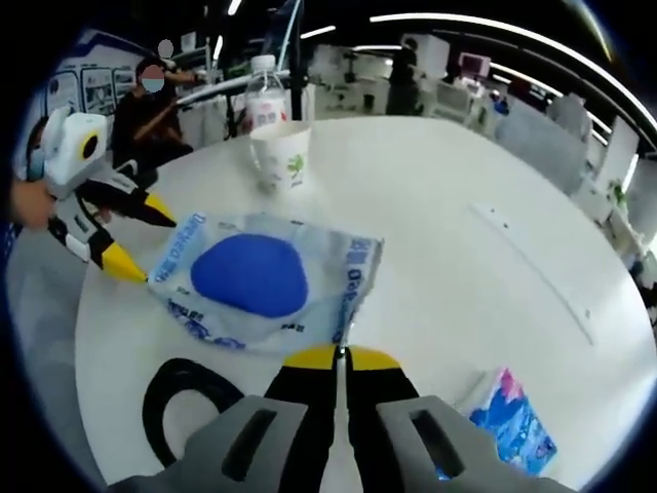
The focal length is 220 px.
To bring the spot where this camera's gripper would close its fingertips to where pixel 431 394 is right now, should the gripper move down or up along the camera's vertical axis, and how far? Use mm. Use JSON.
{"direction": "down", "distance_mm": 44}

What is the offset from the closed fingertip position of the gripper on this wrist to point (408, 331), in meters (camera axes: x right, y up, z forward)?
(0.041, -0.005, 0.022)

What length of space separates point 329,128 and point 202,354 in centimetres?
50.7

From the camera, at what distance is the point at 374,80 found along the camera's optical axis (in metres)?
3.236

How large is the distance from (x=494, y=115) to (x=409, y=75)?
2361 millimetres

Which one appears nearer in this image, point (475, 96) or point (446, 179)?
point (446, 179)

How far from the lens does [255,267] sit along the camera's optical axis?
6.77 inches

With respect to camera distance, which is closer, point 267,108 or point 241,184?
point 267,108

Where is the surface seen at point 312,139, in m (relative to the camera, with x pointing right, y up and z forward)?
(-0.054, 0.230, 0.407)

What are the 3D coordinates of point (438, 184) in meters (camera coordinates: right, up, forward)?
(0.156, 0.103, 0.303)

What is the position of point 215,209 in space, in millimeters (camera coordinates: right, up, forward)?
(-157, 52, 242)

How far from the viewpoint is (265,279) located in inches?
6.53

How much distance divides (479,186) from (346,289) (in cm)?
32.5

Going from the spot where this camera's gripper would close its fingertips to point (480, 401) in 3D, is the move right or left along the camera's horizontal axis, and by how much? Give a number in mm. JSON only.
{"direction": "right", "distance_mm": 72}

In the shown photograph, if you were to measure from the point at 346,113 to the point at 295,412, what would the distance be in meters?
4.252

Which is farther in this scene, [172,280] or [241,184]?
[241,184]

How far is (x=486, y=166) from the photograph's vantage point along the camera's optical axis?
1.298ft

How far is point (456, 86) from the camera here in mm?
1674

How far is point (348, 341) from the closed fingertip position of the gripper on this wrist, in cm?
1.9

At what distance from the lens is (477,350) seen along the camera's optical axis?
0.444ft

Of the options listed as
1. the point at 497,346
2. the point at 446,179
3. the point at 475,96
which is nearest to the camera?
the point at 497,346

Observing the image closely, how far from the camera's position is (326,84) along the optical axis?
3.629 metres

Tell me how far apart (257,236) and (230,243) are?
2.7 centimetres

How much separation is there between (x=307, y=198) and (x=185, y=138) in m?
1.713

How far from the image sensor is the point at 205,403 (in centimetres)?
10.1

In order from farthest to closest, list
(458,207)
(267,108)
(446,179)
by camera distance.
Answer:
1. (446,179)
2. (458,207)
3. (267,108)

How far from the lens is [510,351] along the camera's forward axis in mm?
130
